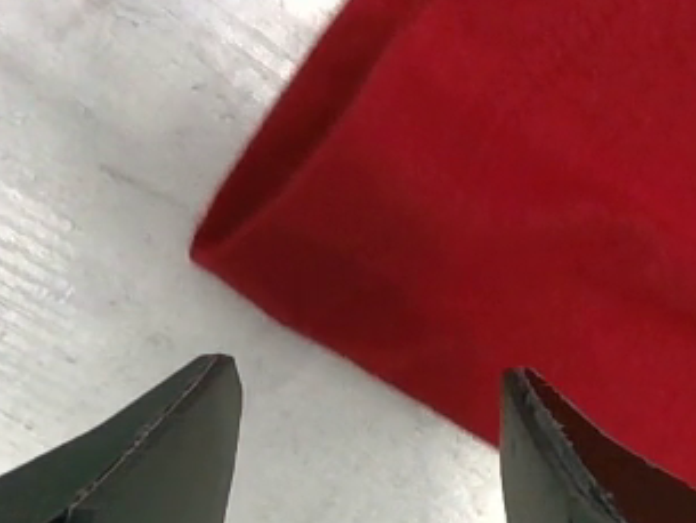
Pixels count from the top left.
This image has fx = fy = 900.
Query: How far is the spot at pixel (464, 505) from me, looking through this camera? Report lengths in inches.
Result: 7.3 inches
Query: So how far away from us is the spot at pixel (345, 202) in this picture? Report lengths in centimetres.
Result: 16.4 centimetres
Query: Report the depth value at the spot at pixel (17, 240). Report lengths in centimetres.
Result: 15.6 centimetres
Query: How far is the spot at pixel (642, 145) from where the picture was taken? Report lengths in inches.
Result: 6.8 inches
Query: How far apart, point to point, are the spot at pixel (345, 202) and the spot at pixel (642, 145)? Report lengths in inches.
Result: 2.3 inches
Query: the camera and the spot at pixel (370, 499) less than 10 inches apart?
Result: yep
